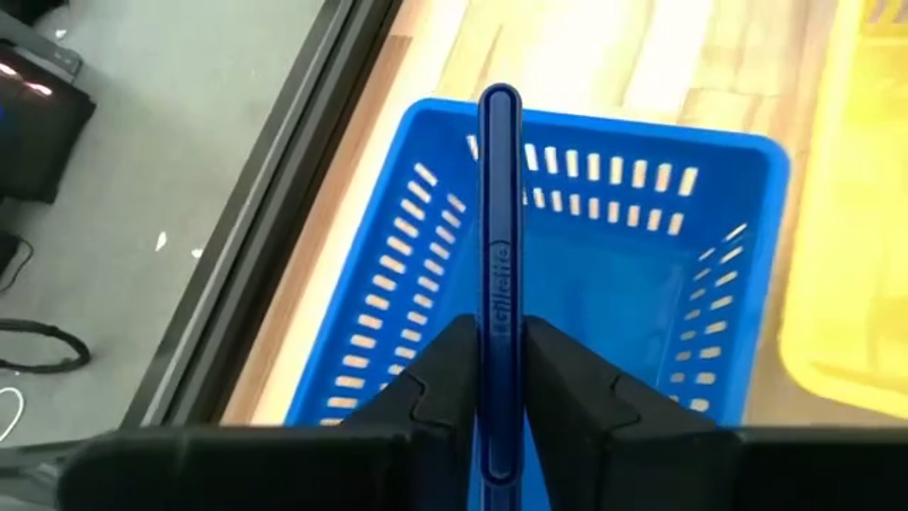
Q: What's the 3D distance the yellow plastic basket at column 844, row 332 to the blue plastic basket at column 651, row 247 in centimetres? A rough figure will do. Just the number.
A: 6
